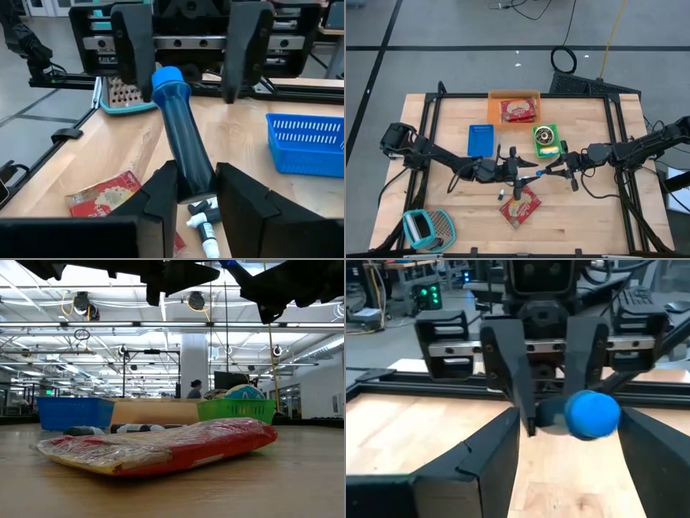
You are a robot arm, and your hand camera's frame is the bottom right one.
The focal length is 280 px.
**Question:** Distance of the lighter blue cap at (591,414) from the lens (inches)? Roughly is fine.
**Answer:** about 4 in

